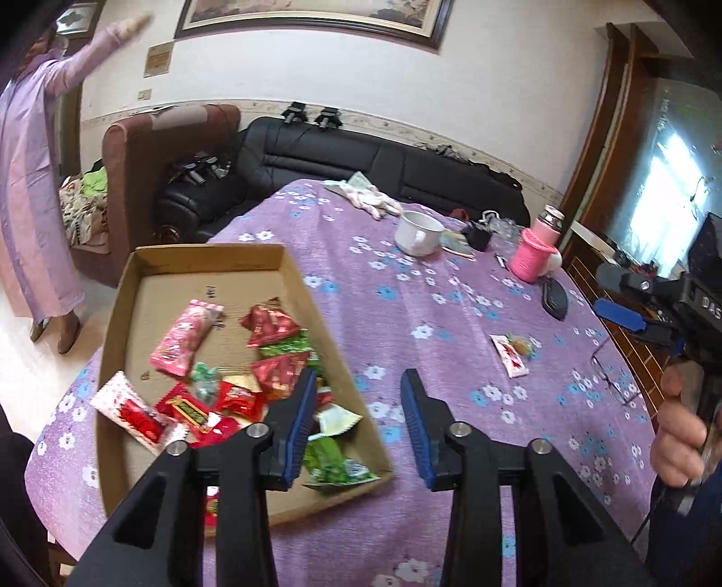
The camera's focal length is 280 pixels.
Please report the distance between the lens and the cardboard box at pixel x=315, y=311.
278 mm

what depth is the spot at pixel x=179, y=124 at
916 mm

What's the distance from my viewpoint to the desk at pixel x=406, y=316?
364 mm

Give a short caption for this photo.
Gripper over a flowery purple tablecloth in a living room

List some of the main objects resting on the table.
cardboard box of wrapped snacks, white mug, pink bottle, black mouse, gloves

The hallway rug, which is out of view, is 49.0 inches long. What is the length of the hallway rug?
49.0 inches

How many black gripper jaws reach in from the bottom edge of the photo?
two

